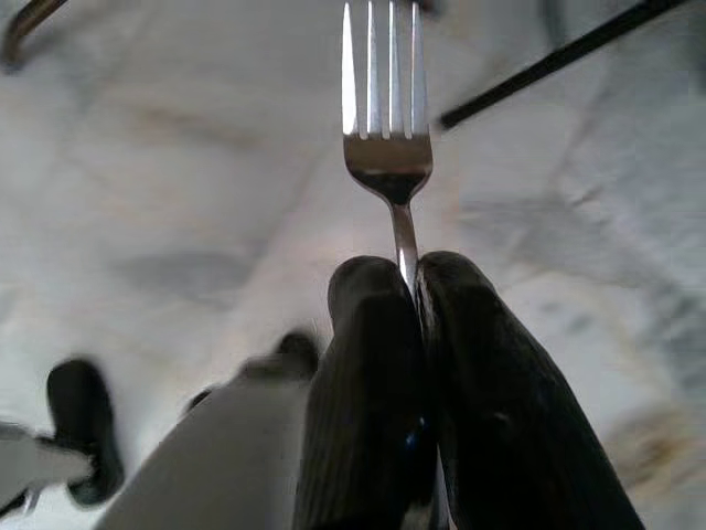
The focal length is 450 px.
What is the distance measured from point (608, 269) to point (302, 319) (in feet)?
1.510

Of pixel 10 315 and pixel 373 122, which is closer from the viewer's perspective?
pixel 373 122

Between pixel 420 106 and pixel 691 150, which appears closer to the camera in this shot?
pixel 420 106

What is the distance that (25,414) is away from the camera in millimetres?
619

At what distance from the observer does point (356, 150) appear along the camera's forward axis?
0.391 feet

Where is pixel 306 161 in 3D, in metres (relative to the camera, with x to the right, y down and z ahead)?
(-0.069, -0.145, 0.645)

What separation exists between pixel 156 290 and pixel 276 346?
188 mm

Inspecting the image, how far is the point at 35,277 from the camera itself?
24.71 inches

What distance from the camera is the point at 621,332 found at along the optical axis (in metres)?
0.662

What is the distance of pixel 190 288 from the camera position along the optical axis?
2.078 feet

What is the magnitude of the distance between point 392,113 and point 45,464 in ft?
1.727

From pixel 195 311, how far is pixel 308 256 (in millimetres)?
178

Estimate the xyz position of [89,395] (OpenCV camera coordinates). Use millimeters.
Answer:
(-359, 182, 602)

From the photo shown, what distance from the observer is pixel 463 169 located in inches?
26.09

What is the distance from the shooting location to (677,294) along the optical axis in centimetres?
67.1

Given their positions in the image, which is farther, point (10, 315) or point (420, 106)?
point (10, 315)

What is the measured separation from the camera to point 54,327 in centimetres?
62.5

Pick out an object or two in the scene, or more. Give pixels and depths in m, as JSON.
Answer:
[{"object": "steel fork", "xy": [387, 155], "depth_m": 0.117}]
